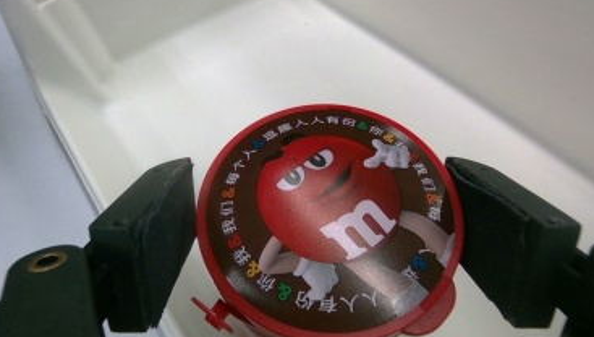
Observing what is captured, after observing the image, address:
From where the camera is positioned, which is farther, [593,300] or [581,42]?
[581,42]

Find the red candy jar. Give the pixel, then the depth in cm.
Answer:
(327, 226), 6.9 cm

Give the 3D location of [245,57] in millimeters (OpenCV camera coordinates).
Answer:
(-34, -73, 230)

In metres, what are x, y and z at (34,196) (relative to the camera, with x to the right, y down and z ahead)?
(-0.134, 0.015, 0.179)

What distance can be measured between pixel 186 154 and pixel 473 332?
155mm

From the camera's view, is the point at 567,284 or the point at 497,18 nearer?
the point at 567,284

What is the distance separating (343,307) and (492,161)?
15.0 centimetres

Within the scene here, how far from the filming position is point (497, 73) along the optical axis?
18.5 centimetres

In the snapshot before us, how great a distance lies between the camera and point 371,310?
0.061m

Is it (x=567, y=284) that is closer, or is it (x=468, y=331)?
(x=567, y=284)

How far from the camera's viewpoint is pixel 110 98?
8.23 inches

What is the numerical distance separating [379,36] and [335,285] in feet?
0.684

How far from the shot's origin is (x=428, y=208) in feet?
0.234

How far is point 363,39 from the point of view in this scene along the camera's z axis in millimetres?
237

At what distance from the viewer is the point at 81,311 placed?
0.164ft

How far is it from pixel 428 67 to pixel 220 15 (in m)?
0.146

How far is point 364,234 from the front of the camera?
68mm

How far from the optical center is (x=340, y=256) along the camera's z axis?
0.066 m
